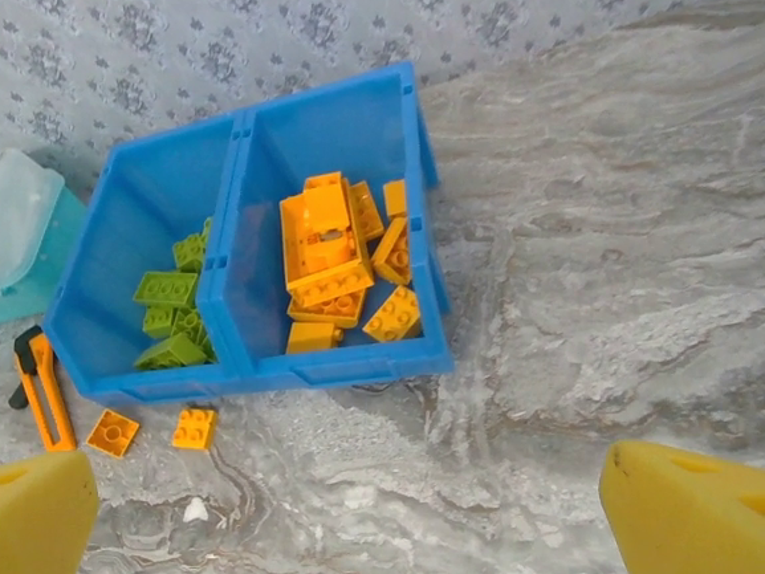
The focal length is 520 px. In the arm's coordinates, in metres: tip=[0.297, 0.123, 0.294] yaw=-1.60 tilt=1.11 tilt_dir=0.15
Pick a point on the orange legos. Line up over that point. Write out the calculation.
Orange legos: at (328, 255)
Where the gripper would land: below the picture
Offset right in the picture ≈ -0.092 m
Offset up in the picture ≈ 0.234 m
Picture right, in the arm's axes = (cos(yaw), sin(yaw)) = (cos(-1.60), sin(-1.60)) = (-0.029, -1.000)
Picture up, in the arm's axes = (-sin(yaw), cos(yaw)) = (1.000, -0.029)
Move = offset right × picture right + offset up × picture up = -0.092 × (-0.029, -1.000) + 0.234 × (1.000, -0.029) = (0.237, 0.085) m
Target = tip + move = (0.297, 0.123) + (0.237, 0.085) = (0.534, 0.208) m
Distance to move = √(0.237² + 0.085²) = 0.252 m
Already lined up (within 0.02 m)? 0.252 ≥ 0.02, so no
